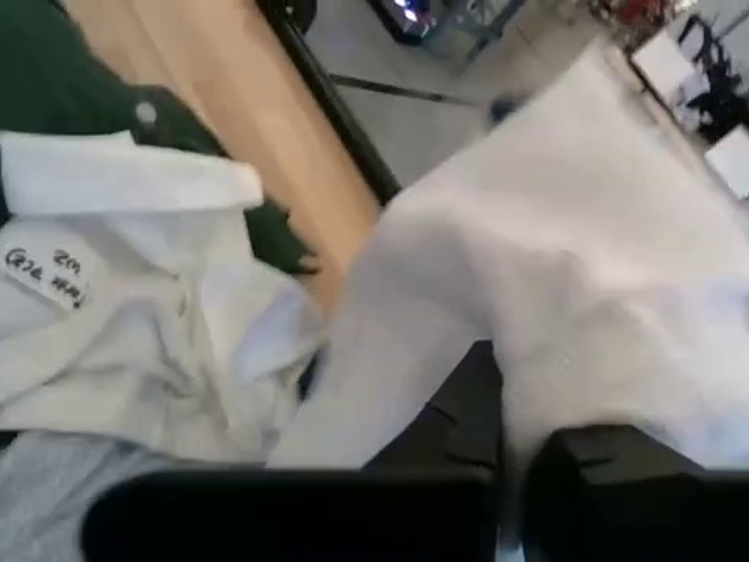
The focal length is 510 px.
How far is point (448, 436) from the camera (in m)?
0.065
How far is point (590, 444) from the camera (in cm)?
6.4
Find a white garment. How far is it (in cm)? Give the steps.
Position in the image: (136, 336)
Opposite edges: (122, 437), (158, 149)
Size in the image = sqrt((158 - 122)**2 + (437 - 149)**2) = 290 px
Actual size ~ 15.3 cm
Distance from the camera = focal length * actual size / size in the image = 510 * 15.3 / 290 = 26.9 cm
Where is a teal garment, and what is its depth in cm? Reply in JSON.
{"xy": [36, 86], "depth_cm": 24.2}
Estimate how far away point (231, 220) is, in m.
0.326
